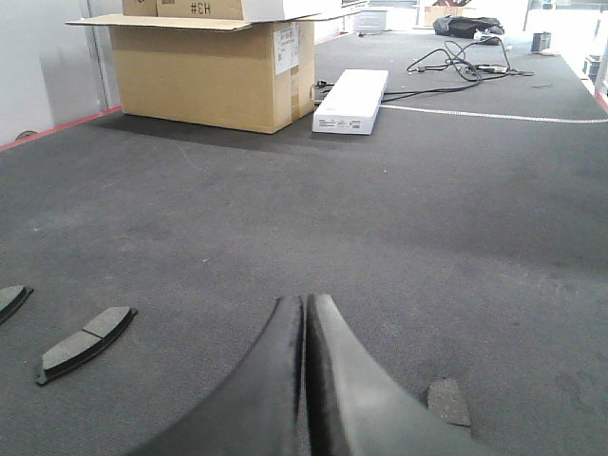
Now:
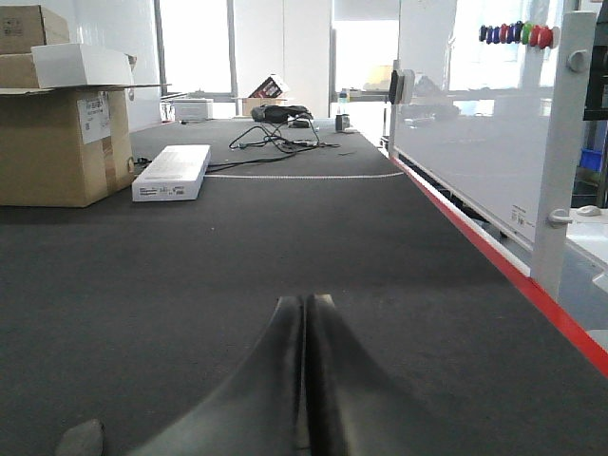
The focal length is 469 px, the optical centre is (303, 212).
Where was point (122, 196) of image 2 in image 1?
[303, 124]
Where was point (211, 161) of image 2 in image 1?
[387, 88]
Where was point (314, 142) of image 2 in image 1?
[504, 69]
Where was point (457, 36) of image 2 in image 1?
out of view
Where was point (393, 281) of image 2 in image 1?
[577, 263]
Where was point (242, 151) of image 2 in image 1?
[420, 76]
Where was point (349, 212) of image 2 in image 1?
[535, 167]
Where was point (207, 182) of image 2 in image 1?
[382, 114]
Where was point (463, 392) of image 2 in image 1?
out of view
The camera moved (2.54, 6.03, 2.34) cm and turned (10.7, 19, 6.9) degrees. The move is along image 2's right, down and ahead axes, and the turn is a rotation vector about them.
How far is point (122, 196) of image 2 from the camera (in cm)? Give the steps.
Match in image 1: (303, 124)
Lens distortion: small
With the camera's turn undone = (303, 124) rotated by (-10.7, -19, -6.9) degrees = (137, 221)
Parallax in y = 221 - 196 = 25 px
Pixels from centre = 221 - 212 = 9 px
Depth = (focal length · move down - pixels from centre · move ahead) / parallax = (469 · 6.03 - 9 · 2.34) / 25 = (2828.07 - 21.06) / 25 = 2807.01 / 25 = 112.3 cm
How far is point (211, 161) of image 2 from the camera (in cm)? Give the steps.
Match in image 1: (387, 88)
Lens distortion: small
With the camera's turn undone = (387, 88) rotated by (-10.7, -19, -6.9) degrees = (220, 179)
Parallax in y = 179 - 161 = 18 px
Pixels from centre = 179 - 212 = -33 px
Depth = (focal length · move down - pixels from centre · move ahead) / parallax = (469 · 6.03 - (-33) · 2.34) / 18 = (2828.07 - (-77.22)) / 18 = 2905.29 / 18 = 161.4 cm
